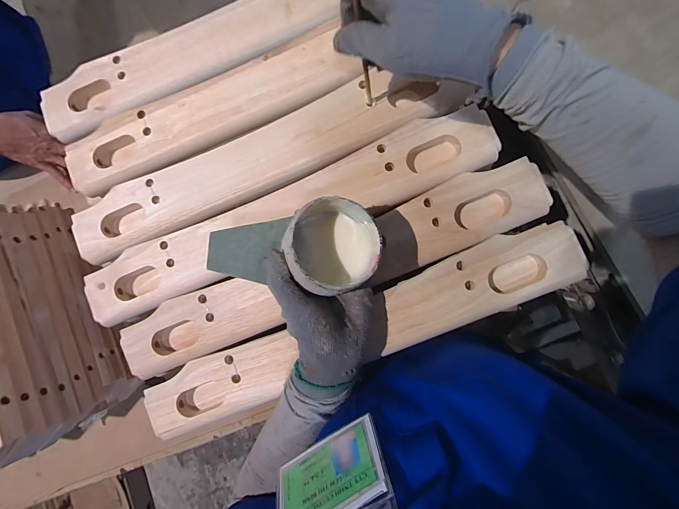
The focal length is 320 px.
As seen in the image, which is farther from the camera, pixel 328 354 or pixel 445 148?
pixel 445 148

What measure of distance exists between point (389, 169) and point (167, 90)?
281 mm

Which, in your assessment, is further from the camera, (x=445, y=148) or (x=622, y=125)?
(x=445, y=148)

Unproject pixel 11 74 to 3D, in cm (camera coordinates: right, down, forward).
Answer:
(-60.9, -33.4, 59.1)

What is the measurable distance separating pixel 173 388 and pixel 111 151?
297 millimetres

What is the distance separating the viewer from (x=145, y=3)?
620 mm

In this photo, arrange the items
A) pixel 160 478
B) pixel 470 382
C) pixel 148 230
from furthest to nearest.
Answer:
pixel 160 478
pixel 148 230
pixel 470 382

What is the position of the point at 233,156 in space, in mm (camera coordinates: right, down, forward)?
(-121, -112, 363)

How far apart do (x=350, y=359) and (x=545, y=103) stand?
24.7 cm

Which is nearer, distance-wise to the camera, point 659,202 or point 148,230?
point 659,202

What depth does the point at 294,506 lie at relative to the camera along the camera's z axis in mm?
250

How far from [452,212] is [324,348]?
190mm

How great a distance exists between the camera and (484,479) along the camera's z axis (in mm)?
209

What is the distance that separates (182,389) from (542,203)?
1.433ft

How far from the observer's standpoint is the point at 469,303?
0.33 meters

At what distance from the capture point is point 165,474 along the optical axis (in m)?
1.37

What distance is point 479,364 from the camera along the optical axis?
284 millimetres

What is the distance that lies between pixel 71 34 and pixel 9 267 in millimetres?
528

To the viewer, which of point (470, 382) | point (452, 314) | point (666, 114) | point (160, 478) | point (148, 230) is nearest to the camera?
point (666, 114)

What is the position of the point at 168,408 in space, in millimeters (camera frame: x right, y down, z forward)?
(-191, 171, 355)

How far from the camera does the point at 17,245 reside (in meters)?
0.40

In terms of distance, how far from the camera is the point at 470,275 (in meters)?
0.33

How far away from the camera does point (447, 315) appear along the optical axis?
333 mm
